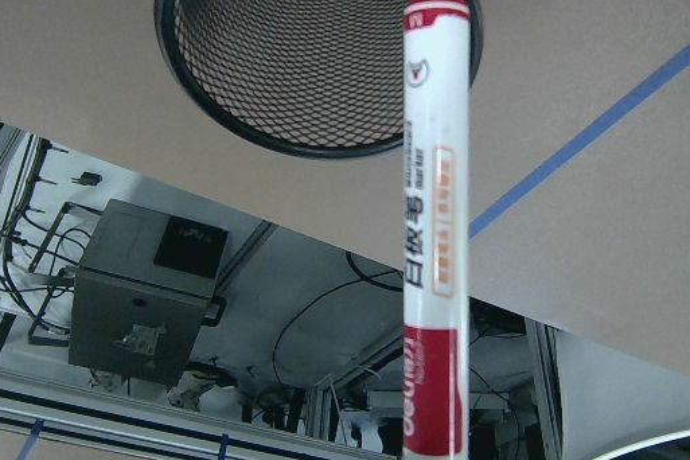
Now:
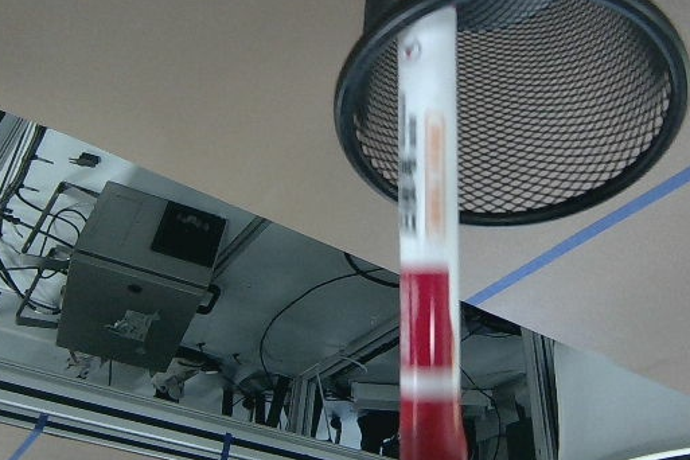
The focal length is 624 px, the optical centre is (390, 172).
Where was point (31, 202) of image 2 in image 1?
[37, 223]
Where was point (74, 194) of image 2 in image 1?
[79, 213]
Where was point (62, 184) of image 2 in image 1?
[66, 205]
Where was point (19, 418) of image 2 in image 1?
[15, 424]
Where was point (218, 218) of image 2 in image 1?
[220, 230]
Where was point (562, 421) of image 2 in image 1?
[565, 412]
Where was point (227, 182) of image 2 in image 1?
[162, 159]
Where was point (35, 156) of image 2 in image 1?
[39, 178]
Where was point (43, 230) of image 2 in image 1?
[51, 250]
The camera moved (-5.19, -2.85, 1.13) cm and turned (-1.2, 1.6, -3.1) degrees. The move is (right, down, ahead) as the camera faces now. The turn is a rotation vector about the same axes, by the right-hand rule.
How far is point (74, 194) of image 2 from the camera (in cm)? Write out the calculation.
Same point in image 1: (79, 213)
Lens distortion: small
Corrected for the turn = (79, 213) rotated by (1.2, -1.6, 3.1) degrees = (56, 183)
Disparity in x = 56 - 74 = -18 px
Pixels from centre = 56 - 390 = -334 px
Depth = (focal length * move right - pixels from centre * move ahead) / disparity = (624 * (-5.19) - (-334) * 1.13) / (-18) = (-3238.56 - (-377.42)) / (-18) = -2861.14 / (-18) = 159.0 cm
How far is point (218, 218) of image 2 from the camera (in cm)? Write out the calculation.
Same point in image 1: (220, 230)
Lens distortion: small
Corrected for the turn = (220, 230) rotated by (1.2, -1.6, 3.1) degrees = (199, 207)
Disparity in x = 199 - 218 = -19 px
Pixels from centre = 199 - 390 = -191 px
Depth = (focal length * move right - pixels from centre * move ahead) / disparity = (624 * (-5.19) - (-191) * 1.13) / (-19) = (-3238.56 - (-215.83)) / (-19) = -3022.73 / (-19) = 159.1 cm
